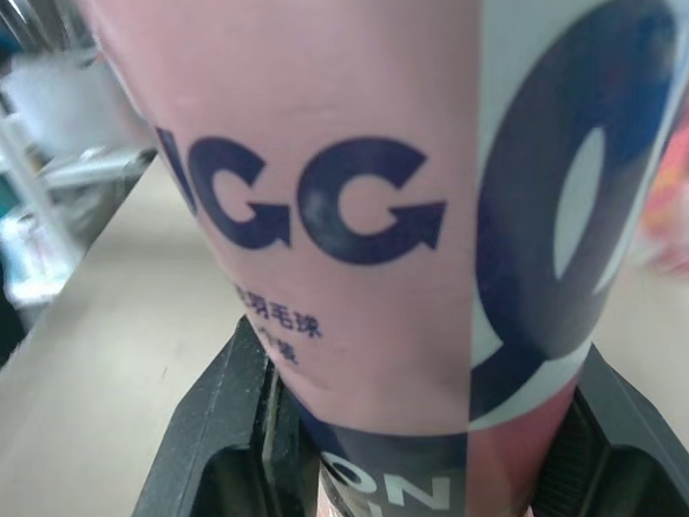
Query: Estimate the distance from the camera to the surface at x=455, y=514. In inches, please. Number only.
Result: 2.4
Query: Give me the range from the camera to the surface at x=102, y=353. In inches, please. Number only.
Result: 8.7
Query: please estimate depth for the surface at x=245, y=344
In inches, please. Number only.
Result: 2.8
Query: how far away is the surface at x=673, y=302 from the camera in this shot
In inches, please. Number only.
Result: 8.1
